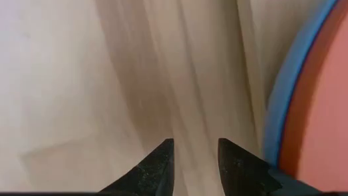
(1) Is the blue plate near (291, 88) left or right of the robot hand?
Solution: Right
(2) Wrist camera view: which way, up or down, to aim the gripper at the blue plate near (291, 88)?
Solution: Up
